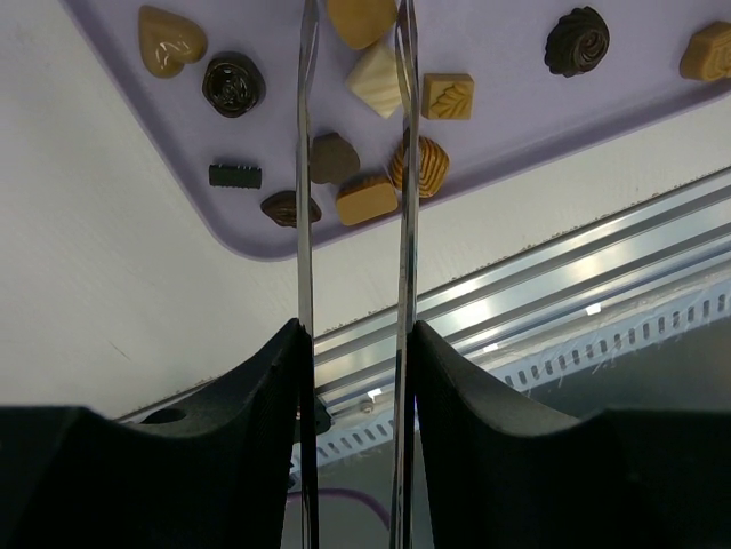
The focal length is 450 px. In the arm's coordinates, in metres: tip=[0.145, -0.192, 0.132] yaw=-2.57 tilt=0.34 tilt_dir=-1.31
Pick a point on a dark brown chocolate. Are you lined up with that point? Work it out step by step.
Dark brown chocolate: pixel (577, 45)
Where the gripper would land: (337, 207)
Offset right in the picture: about 0.113 m
Offset up in the picture: about 0.077 m
Picture right, in the arm's axes = (cos(yaw), sin(yaw)) = (cos(-2.57), sin(-2.57)) = (-0.841, -0.541)
Picture up, in the arm's axes = (-sin(yaw), cos(yaw)) = (0.541, -0.841)
Move = offset right * picture right + offset up * picture up = 0.113 * (-0.841, -0.541) + 0.077 * (0.541, -0.841) = (-0.053, -0.126) m
New position = tip + move = (0.145, -0.192) + (-0.053, -0.126) = (0.092, -0.318) m
Length of the move = sqrt((-0.053)^2 + (-0.126)^2) = 0.137 m
Lined up (within 0.02 m)? 0.137 >= 0.02, so no
